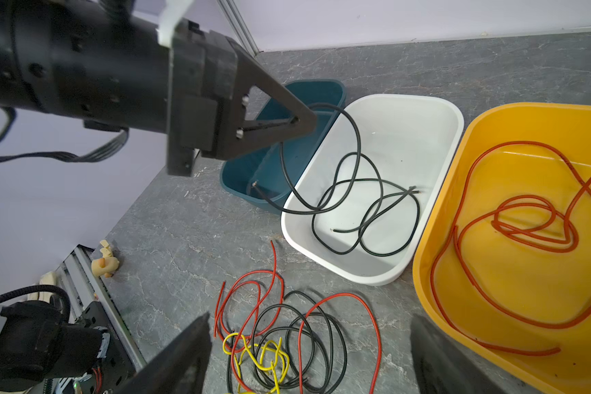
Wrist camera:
**Question:** Find the distance between the yellow bin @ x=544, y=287 and the camera. (Unit: mm)
**Answer:** Approx. 218 millimeters.

**Question:** Is the gripper more to the left than the yellow bin is? (Y/N)
**Answer:** Y.

